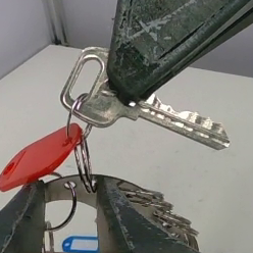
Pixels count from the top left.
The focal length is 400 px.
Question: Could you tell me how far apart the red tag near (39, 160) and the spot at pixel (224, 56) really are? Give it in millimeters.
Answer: 635 millimeters.

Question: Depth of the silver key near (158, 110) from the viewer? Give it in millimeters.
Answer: 137 millimeters.

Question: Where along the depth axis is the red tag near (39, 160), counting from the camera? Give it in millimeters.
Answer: 145 millimeters.

